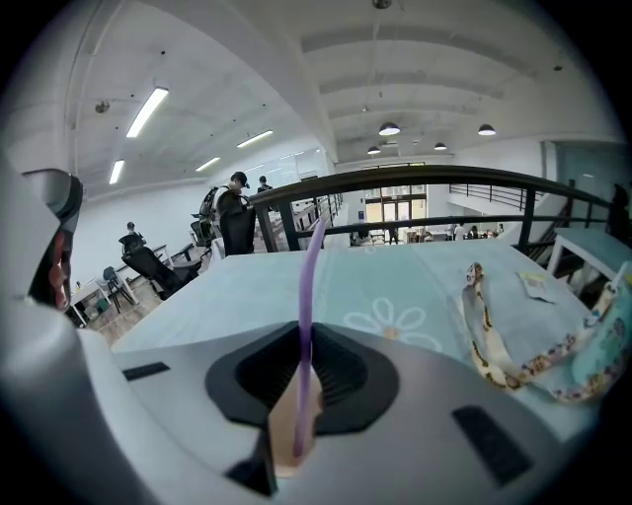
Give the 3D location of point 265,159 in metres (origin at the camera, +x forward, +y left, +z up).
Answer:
(4.735, 1.676, 3.309)

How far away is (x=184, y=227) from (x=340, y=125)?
6.975 meters

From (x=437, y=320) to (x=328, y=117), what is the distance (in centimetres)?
599.1

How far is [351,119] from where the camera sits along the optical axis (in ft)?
13.839

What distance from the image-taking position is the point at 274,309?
0.307 meters

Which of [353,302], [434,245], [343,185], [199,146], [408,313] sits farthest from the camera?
[199,146]

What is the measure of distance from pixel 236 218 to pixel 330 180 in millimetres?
662

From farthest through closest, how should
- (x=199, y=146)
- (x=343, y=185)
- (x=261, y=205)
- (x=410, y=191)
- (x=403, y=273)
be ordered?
(x=410, y=191) → (x=199, y=146) → (x=261, y=205) → (x=343, y=185) → (x=403, y=273)

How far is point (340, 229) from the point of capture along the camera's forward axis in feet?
2.222

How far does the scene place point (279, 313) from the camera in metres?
0.291

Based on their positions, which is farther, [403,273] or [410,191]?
[410,191]

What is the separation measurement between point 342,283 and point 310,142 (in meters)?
5.379

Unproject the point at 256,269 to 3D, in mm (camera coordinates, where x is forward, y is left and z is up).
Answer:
(510, 198, -67)

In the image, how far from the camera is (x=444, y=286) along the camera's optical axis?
248mm

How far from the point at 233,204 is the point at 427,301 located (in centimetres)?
108.4

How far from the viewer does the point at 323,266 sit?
0.446 metres

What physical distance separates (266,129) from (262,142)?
0.457 meters

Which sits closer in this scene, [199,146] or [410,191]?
[199,146]

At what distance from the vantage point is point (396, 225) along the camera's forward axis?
609 millimetres

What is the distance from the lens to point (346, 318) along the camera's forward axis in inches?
9.83

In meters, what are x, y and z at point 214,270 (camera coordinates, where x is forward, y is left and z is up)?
(0.569, 0.415, -0.085)

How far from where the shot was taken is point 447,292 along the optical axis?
0.232 meters

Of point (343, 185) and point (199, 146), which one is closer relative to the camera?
point (343, 185)
